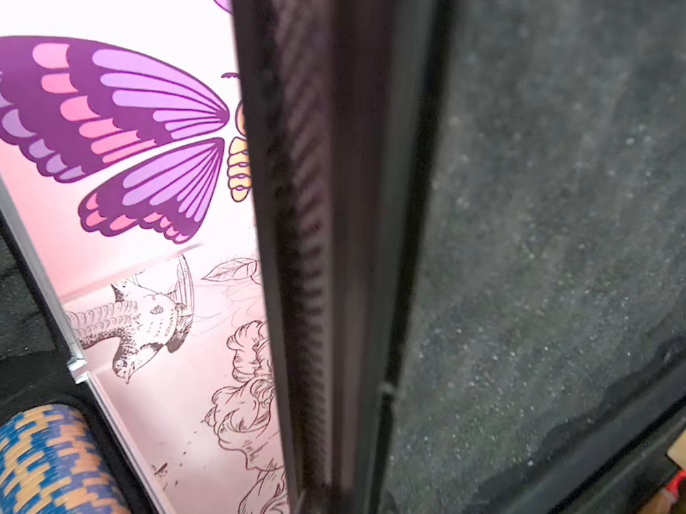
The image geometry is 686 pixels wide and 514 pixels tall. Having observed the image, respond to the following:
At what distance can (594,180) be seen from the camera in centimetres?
8.6

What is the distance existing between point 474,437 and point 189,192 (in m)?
0.320

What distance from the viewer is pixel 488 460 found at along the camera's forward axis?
5.40 inches

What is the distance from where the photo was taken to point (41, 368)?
0.728 ft

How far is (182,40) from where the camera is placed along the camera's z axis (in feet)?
1.093

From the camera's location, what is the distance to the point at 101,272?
0.367 meters

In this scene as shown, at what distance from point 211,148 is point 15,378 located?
216mm

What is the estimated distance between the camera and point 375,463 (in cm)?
8.0

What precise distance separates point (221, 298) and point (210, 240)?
0.309 feet

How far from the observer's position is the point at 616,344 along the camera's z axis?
15.2 centimetres

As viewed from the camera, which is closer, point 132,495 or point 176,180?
point 132,495

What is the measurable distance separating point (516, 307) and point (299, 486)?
58mm

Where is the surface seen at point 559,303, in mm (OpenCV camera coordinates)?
(53, 11, 111)

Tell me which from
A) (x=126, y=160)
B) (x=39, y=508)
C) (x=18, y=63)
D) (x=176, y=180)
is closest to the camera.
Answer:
(x=39, y=508)

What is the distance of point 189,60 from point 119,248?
0.480ft

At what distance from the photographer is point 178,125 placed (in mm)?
357

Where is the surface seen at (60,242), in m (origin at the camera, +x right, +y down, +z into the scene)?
(-0.206, -0.010, 0.343)

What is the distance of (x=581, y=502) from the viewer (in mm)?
158

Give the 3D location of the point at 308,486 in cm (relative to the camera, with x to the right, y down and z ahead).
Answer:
(-0.7, 4.3, 9.2)

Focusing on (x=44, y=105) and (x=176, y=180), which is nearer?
(x=44, y=105)

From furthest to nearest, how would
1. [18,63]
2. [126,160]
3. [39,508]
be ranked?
[126,160] > [18,63] > [39,508]

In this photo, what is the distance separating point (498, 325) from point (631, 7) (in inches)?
2.40

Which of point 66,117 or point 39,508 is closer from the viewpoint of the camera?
point 39,508
